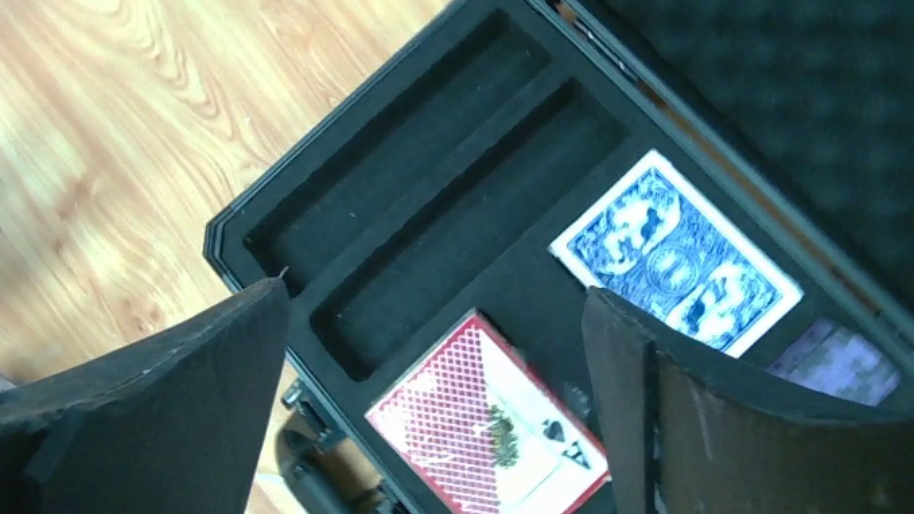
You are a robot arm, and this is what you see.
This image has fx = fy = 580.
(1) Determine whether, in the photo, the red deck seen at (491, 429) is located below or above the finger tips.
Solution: In the photo, the red deck seen at (491, 429) is below the finger tips.
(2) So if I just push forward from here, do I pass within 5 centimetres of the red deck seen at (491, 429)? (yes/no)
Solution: No
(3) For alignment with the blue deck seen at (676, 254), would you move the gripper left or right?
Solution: Hmm, right.
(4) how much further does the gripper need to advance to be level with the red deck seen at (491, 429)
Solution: Looks like 0.3 inches.
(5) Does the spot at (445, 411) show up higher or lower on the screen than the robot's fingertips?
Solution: In the frame, the spot at (445, 411) appears lower than the robot's fingertips.
